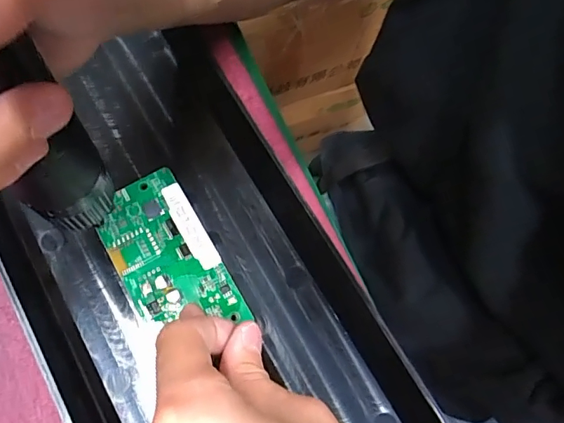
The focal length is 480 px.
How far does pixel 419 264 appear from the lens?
392 millimetres

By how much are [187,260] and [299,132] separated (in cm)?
79.0

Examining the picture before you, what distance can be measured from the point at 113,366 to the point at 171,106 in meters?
0.15

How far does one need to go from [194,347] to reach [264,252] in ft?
0.32

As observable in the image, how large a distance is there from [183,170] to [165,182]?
0.03 metres

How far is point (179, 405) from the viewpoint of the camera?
0.13 meters

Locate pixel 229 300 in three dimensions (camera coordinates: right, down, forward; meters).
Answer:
(-0.026, 0.044, 0.233)

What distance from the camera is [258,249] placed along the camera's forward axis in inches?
9.92

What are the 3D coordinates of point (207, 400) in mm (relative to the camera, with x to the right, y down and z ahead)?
(-22, 55, 137)

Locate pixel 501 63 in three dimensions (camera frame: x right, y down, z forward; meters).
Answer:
(0.134, -0.091, 0.303)

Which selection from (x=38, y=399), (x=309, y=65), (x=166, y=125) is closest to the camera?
(x=38, y=399)

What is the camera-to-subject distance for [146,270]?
234 millimetres

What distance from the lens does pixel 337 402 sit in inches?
9.05

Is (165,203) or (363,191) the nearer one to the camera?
(165,203)

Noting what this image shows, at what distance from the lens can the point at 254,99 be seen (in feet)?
0.92

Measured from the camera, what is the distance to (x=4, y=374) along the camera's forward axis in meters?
0.22

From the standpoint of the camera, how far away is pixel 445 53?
1.007 feet

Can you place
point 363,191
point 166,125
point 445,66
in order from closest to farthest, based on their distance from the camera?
point 166,125, point 445,66, point 363,191

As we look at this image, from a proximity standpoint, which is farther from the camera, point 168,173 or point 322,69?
point 322,69

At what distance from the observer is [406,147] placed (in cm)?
35.6

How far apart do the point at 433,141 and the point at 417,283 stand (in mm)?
119

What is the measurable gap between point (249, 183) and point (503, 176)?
17.7cm

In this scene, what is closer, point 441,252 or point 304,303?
point 304,303
